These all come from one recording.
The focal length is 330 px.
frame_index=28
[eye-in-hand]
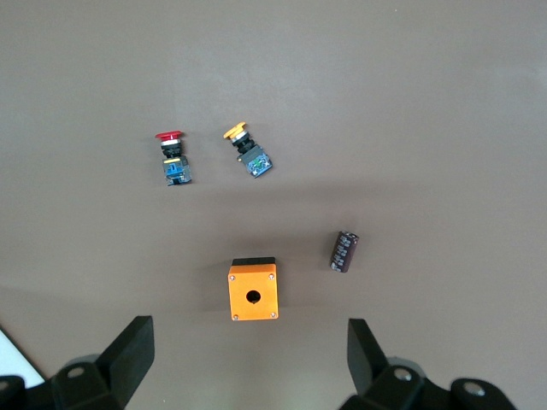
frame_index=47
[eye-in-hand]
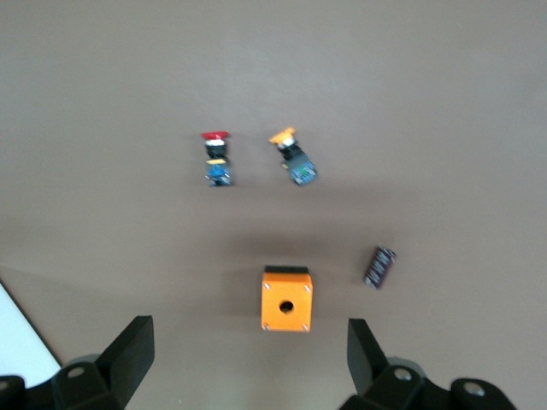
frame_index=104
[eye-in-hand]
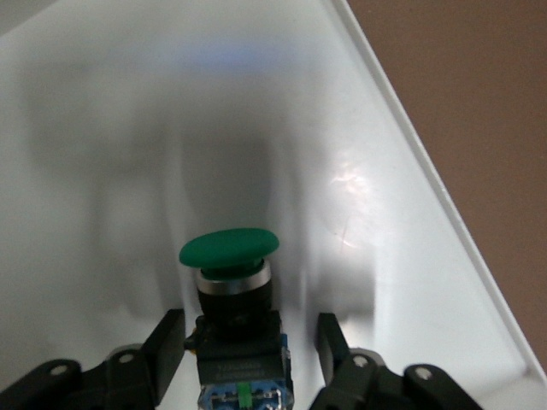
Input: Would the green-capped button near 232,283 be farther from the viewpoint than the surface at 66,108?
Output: nope
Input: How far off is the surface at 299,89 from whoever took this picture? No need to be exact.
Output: 16cm
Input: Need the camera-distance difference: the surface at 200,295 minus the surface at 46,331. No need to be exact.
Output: -4cm
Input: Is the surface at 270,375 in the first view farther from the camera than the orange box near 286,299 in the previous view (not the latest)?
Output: yep
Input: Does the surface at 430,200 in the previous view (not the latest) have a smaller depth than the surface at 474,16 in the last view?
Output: nope
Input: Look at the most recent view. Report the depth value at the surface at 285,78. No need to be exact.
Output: 16cm
